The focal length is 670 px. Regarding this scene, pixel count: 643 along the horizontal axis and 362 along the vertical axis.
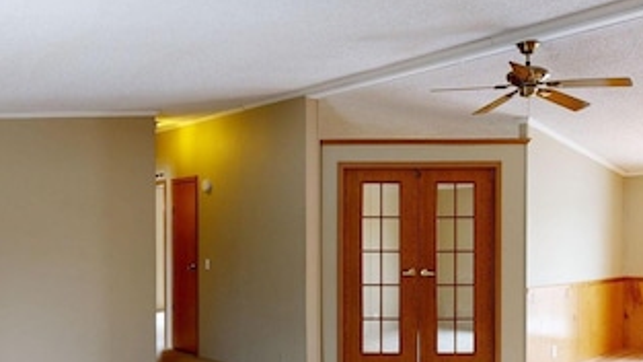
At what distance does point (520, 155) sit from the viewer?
5947 millimetres

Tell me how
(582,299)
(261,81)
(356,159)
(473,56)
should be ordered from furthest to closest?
(582,299), (356,159), (261,81), (473,56)

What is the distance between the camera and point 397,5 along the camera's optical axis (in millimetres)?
3285

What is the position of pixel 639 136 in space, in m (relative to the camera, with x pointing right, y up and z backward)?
(3.17, 0.43, -6.59)

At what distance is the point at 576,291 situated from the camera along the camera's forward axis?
7214 millimetres

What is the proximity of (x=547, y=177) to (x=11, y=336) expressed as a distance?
16.7ft

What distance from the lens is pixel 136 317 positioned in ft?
19.3

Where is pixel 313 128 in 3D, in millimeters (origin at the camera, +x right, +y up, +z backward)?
(-60, 436, -5846)

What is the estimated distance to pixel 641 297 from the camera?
8.12 meters

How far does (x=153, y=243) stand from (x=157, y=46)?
2.66 metres

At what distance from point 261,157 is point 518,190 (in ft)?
7.63

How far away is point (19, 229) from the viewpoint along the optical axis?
5430mm

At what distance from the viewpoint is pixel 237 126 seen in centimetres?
654

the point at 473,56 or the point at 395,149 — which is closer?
the point at 473,56

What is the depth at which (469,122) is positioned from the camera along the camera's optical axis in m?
6.01

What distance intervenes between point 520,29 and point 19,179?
3.95 m

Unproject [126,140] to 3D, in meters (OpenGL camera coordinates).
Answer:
(-1.66, 0.33, -5.95)

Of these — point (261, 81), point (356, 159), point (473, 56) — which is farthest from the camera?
point (356, 159)

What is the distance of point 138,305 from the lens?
19.3 ft

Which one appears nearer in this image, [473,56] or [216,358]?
[473,56]

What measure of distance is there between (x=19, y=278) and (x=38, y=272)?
0.46ft

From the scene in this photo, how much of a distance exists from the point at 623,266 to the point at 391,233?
403cm
